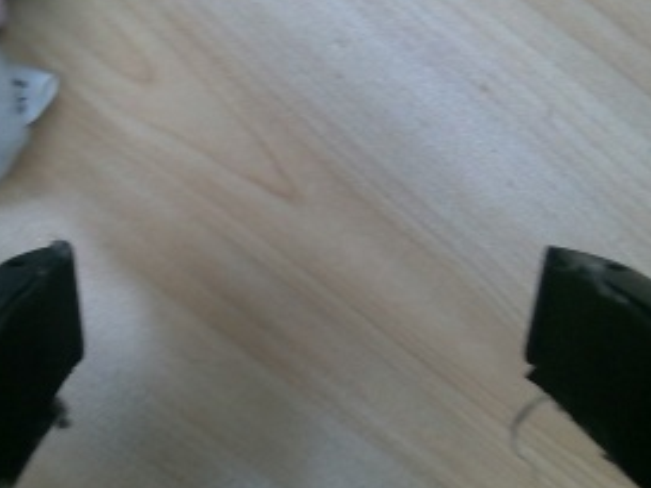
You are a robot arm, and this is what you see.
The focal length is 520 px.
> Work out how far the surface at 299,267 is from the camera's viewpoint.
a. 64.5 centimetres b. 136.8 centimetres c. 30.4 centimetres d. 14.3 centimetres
d.
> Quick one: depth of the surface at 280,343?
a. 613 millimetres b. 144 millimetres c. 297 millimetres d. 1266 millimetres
b.
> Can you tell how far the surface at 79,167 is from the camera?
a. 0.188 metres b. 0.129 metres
b.
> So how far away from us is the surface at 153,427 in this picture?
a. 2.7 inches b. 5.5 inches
b.
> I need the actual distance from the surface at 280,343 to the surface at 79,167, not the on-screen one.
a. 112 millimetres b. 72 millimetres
b.
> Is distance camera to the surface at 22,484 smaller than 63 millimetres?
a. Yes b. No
b.
